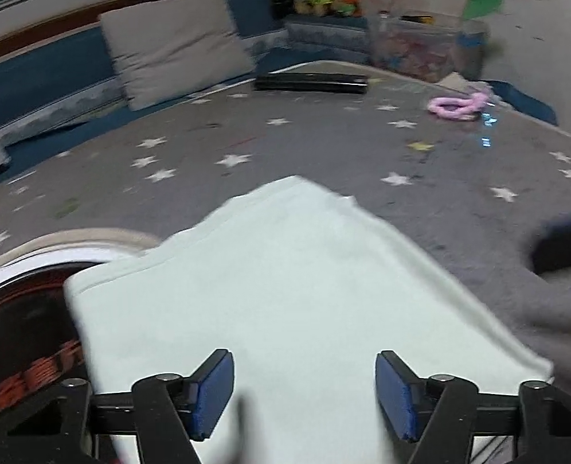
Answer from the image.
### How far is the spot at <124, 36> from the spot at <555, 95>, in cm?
171.5 centimeters

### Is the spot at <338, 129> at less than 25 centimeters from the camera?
no

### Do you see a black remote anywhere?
yes

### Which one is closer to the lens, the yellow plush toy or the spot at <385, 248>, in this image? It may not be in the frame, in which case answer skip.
skip

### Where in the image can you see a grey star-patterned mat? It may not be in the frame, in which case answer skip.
<280, 140>

